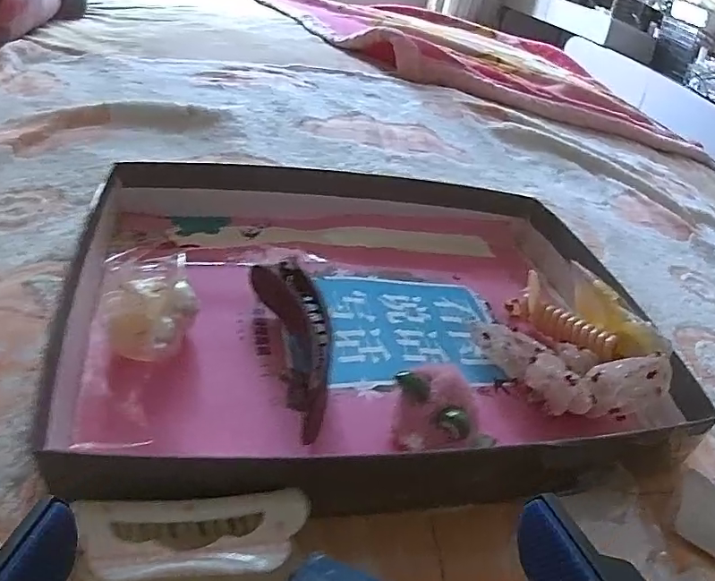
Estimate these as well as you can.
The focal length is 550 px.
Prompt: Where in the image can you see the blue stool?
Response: No blue stool in this image.

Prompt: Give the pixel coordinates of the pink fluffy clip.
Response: (x=429, y=410)

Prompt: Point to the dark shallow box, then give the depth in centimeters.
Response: (x=197, y=477), 15.7 cm

